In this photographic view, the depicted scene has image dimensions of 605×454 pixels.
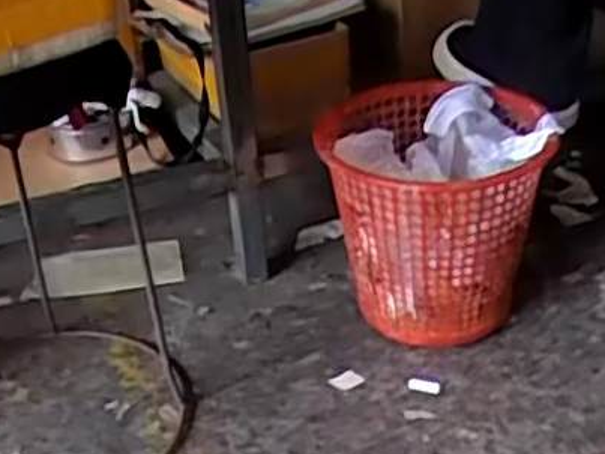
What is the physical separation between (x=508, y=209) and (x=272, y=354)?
0.338 m

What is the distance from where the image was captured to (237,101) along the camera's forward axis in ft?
3.918

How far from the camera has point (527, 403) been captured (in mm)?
1071

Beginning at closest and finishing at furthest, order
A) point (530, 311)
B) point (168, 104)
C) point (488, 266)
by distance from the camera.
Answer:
point (488, 266) < point (530, 311) < point (168, 104)

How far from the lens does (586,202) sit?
1.401m

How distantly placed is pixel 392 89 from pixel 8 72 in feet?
1.833

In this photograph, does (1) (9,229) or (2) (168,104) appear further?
(2) (168,104)

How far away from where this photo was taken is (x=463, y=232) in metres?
1.036

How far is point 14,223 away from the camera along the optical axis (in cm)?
111.6

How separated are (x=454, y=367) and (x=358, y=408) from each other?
0.420ft

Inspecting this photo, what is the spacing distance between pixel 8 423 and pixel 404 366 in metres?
0.458

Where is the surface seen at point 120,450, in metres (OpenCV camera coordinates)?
(-0.198, 0.242, 1.042)

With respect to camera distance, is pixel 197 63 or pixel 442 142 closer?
pixel 442 142

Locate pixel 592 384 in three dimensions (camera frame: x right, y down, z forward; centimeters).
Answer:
(32.1, 17.4, 108.5)

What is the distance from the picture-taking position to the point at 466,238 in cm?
104.3

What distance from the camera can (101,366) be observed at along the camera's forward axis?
3.811ft

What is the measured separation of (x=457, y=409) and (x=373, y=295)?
0.560 feet

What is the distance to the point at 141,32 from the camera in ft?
4.129

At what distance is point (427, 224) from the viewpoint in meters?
1.030

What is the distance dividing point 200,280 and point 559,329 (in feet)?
1.573

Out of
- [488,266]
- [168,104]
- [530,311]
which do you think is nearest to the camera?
[488,266]

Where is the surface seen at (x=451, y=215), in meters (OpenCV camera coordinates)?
(0.157, -0.012, 1.018)

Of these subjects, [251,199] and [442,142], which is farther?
[251,199]
